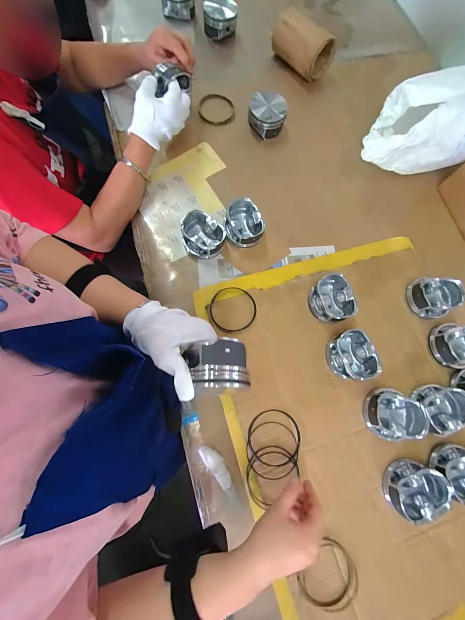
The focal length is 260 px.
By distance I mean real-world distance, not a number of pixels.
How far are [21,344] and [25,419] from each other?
0.171 feet

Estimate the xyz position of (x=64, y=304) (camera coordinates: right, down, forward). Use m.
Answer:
(-0.150, -0.005, 0.236)

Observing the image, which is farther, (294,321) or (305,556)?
(294,321)

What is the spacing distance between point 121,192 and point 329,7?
35.22 inches

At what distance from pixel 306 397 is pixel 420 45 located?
0.98m

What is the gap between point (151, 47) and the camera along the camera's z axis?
489 mm

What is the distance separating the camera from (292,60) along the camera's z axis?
2.107ft

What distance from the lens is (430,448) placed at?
18.30 inches

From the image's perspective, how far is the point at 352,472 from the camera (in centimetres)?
44.6

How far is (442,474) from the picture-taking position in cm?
41.2

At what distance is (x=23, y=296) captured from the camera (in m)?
0.21

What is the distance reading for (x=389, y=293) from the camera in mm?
540

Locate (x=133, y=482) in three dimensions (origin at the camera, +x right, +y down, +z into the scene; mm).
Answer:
(-91, 158, 244)

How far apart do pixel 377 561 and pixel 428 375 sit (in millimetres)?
315

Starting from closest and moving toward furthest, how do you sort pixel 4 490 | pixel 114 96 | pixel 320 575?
pixel 4 490, pixel 320 575, pixel 114 96

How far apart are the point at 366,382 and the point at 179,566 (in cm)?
39.2

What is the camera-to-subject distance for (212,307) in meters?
0.50

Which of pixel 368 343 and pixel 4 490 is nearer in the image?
pixel 4 490

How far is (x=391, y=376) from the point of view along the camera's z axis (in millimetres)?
491

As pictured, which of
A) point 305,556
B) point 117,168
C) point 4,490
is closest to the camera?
point 4,490

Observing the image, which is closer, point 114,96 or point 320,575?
point 320,575

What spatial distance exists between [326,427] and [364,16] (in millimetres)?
1124

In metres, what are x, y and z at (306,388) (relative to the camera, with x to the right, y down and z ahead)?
(0.133, 0.142, 0.478)
